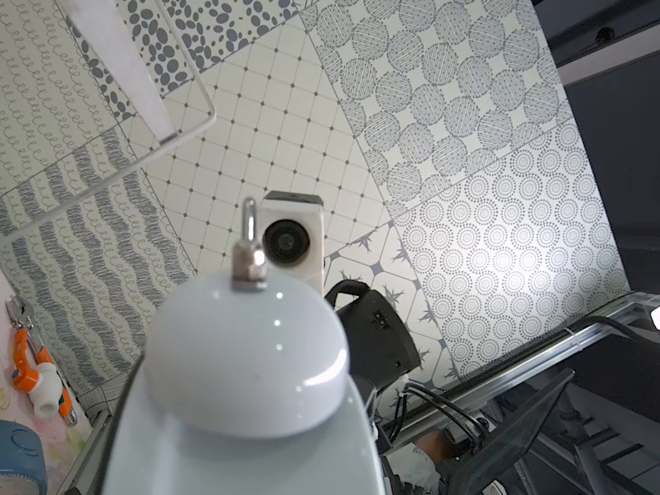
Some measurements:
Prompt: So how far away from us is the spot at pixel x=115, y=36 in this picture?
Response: The depth is 4.1 inches.

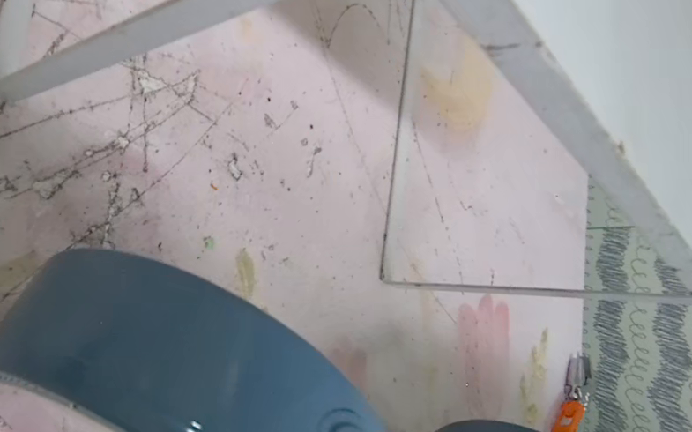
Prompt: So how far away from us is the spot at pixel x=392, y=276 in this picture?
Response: The depth is 16.8 inches.

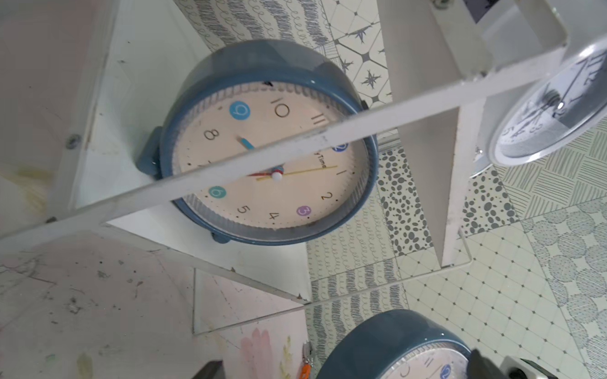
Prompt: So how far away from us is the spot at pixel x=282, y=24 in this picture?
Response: The depth is 24.2 inches.

